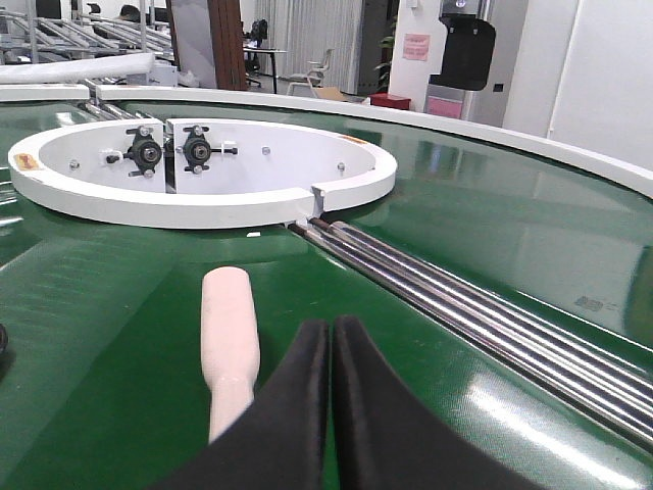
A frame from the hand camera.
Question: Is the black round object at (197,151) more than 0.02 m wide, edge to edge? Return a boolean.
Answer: True

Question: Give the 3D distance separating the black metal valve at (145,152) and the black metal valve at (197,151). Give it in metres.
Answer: 0.120 m

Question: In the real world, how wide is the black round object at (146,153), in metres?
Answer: 0.059 m

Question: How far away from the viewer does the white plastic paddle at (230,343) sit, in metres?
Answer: 0.322 m

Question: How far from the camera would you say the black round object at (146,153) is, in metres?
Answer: 1.044 m

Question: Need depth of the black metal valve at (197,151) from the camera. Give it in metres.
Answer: 1.125 m

